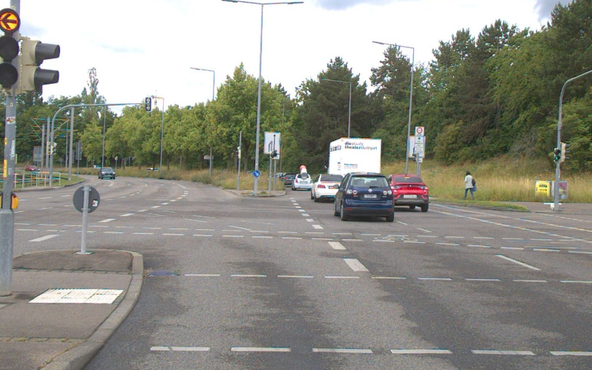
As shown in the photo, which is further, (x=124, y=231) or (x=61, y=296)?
(x=124, y=231)

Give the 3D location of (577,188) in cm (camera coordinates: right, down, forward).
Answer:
(1570, 20, 3903)

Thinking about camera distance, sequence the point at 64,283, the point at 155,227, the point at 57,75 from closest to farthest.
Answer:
the point at 57,75
the point at 64,283
the point at 155,227

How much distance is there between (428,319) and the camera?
7326 mm

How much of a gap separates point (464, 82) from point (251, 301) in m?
67.6

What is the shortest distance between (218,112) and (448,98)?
27.9 metres

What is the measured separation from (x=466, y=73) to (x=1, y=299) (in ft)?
227

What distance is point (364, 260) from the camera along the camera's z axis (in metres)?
12.1

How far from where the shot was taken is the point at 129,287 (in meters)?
8.79

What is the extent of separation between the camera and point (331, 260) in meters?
12.1

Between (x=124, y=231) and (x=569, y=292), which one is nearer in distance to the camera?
(x=569, y=292)

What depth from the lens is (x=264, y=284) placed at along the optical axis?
942 cm

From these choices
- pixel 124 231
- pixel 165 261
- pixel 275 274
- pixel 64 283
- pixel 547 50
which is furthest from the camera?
pixel 547 50

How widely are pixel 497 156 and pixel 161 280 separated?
6272 centimetres

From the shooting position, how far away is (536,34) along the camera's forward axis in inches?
2619

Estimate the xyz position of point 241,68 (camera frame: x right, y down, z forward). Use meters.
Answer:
(-4.93, -10.11, 63.36)

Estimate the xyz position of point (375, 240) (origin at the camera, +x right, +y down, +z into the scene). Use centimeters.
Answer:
(177, 119, 1568)

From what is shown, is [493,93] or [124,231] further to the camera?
[493,93]

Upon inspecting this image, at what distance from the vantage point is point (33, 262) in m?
10.4

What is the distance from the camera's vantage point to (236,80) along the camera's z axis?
205ft

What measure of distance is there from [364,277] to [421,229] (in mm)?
9942

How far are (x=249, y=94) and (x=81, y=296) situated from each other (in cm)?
5420

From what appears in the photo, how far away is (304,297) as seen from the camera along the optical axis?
8.46 metres
